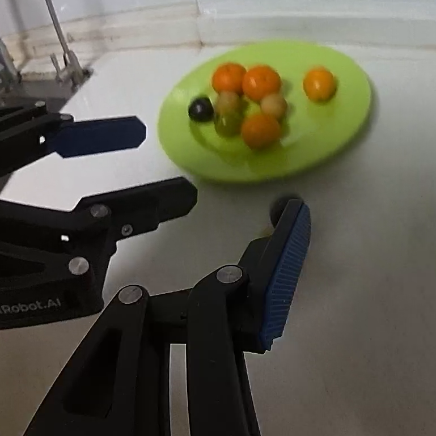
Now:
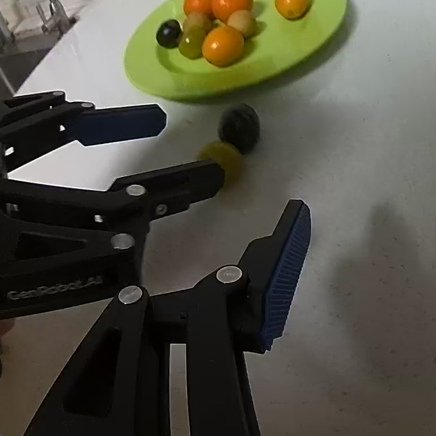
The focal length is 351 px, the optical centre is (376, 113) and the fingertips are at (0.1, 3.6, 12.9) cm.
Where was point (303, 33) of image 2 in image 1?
[331, 118]
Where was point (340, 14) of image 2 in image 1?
[364, 99]
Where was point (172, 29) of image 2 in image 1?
[204, 106]
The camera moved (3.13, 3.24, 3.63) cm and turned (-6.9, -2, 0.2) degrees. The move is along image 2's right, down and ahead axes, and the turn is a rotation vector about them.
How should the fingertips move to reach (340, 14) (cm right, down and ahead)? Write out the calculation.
Same point in image 1: (364, 99)
Lens distortion: too large to triangulate
Depth by eye ~ 27.9 cm
Right of the camera ~ -2.9 cm
Down from the camera ~ -8.2 cm
Offset = (right, down, depth) - fingertips = (-2.9, -8.2, 27.9) - (0.1, 3.6, 12.9) = (-3.0, -11.8, 15.0) cm
Would the fingertips close on that exact spot? no
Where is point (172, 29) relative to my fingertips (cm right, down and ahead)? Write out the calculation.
Same point in image 1: (204, 106)
Lens distortion: too large to triangulate
Depth by eye ~ 26.8 cm
Right of the camera ~ -18.2 cm
Down from the camera ~ -7.6 cm
Offset = (right, down, depth) - fingertips = (-18.2, -7.6, 26.8) - (0.1, 3.6, 12.9) = (-18.3, -11.2, 13.9) cm
Would the fingertips close on that exact spot? no
